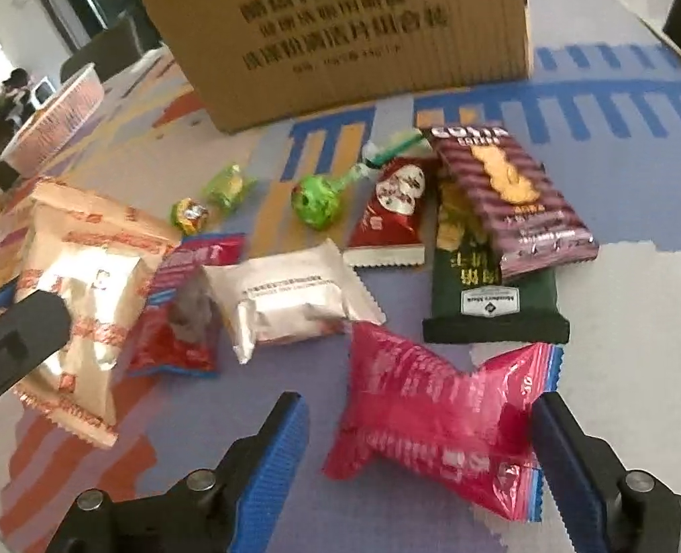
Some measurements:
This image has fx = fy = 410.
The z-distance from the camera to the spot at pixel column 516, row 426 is 10.6cm.
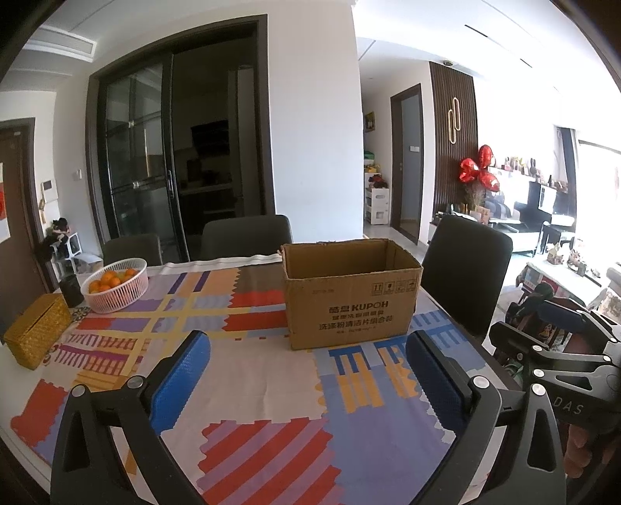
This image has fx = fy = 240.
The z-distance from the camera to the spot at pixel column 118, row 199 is 146.3cm.
